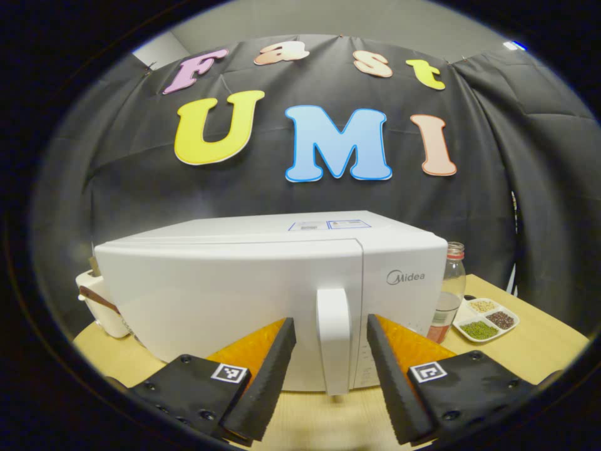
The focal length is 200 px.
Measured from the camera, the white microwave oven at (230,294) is 16 centimeters away.
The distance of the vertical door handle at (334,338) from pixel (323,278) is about 5 centimeters.
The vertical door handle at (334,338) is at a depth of 12 centimeters.
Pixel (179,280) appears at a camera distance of 16 centimeters.
